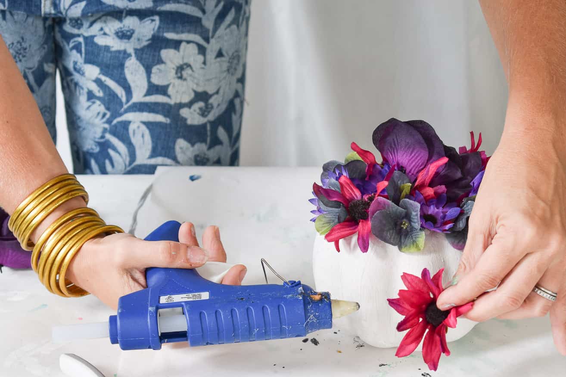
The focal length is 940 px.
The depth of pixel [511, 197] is 0.695 meters.
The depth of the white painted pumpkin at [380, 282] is 0.742 meters.
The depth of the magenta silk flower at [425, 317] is 0.711 meters.
